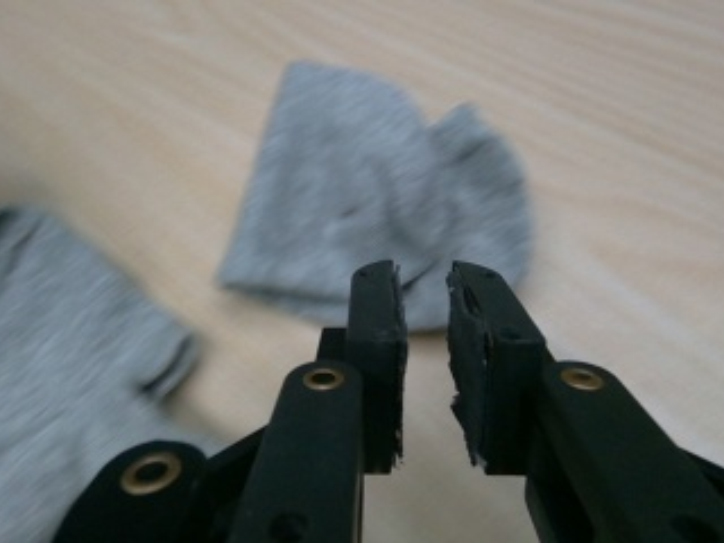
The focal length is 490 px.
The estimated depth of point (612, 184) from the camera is 6 in.
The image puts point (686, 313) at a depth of 5 in.
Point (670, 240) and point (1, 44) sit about 12 in from each other.
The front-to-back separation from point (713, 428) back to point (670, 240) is 1 in.
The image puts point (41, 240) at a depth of 7 in.
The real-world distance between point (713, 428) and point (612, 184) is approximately 3 in.
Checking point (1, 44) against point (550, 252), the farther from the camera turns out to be point (1, 44).
